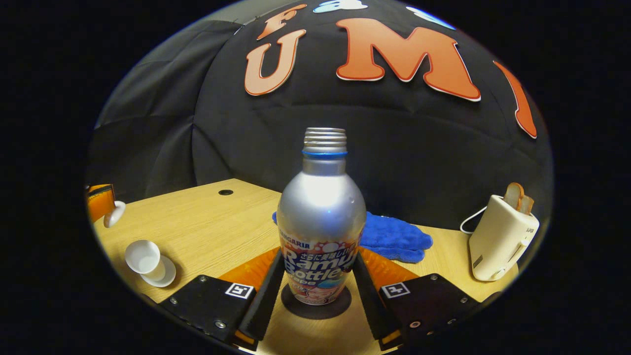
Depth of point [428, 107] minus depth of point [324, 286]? 12.7 cm
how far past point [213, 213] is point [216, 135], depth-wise 21.4 cm
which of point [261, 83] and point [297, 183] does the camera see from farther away point [261, 83]
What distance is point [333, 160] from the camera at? 8.8 cm
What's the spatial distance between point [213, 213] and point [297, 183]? 34.9 cm
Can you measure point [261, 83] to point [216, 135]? 32.0 cm
